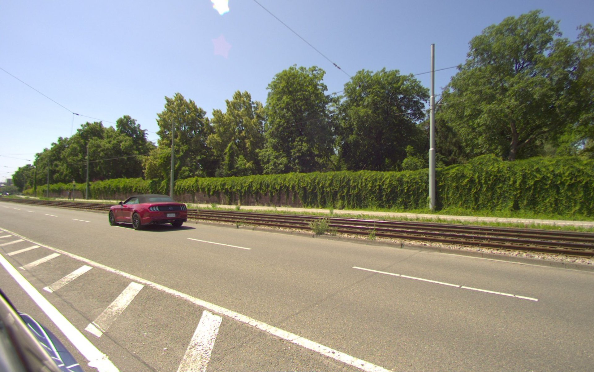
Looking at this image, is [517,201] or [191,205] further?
[517,201]

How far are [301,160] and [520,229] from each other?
1970 cm

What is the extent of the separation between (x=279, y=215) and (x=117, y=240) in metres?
11.3

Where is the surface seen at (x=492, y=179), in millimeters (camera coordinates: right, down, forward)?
(11392, -282, 17555)

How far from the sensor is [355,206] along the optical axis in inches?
912

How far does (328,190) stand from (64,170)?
7664 cm

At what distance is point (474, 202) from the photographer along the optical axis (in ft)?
59.3

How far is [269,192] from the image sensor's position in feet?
94.5

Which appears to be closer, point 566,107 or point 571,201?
point 571,201

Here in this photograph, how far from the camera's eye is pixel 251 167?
134ft

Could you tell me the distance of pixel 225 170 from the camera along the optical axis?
118 ft

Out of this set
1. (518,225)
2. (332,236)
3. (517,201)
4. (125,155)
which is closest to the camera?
(332,236)

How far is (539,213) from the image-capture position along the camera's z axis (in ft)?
53.1

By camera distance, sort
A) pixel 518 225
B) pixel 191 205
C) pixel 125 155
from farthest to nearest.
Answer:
pixel 125 155, pixel 518 225, pixel 191 205

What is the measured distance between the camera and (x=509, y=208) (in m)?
16.9

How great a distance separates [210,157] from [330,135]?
1984 centimetres

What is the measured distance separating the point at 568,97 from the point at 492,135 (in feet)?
16.2

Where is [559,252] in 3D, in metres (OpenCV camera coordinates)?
(6.67, 1.64, 7.70)

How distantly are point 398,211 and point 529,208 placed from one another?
22.7 ft

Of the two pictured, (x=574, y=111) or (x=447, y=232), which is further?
(x=574, y=111)

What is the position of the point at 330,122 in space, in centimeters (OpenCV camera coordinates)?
(377, -604, 3085)

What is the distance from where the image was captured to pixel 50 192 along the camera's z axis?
77161mm

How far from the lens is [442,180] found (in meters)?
19.2
